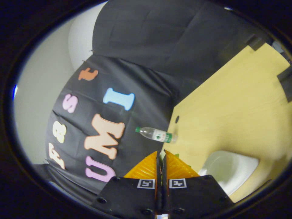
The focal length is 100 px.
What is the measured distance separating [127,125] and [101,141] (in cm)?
29.4

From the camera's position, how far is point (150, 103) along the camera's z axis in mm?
891

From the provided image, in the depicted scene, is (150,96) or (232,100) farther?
(150,96)

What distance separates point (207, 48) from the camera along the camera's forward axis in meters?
0.517

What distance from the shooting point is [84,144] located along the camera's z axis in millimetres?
746

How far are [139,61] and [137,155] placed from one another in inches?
41.34

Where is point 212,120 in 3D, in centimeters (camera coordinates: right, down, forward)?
(20.4, 3.8, 25.6)

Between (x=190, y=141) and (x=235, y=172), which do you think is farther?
(x=190, y=141)

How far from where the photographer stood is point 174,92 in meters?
0.970

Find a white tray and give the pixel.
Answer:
(230, 170)

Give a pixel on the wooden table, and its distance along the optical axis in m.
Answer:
[239,103], 0.164 m

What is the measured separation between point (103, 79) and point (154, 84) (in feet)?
1.879

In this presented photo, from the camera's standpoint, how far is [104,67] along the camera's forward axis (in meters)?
1.062

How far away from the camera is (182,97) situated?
0.961m

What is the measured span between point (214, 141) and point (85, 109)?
3.402ft

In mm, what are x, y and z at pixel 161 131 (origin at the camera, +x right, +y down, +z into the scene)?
(76, 124, 471)

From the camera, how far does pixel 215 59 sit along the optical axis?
22.41 inches

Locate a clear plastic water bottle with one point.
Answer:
[157,134]

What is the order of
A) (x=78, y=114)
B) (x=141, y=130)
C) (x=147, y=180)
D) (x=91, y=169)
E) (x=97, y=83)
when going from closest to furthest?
(x=147, y=180)
(x=141, y=130)
(x=91, y=169)
(x=78, y=114)
(x=97, y=83)

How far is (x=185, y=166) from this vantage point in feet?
0.275
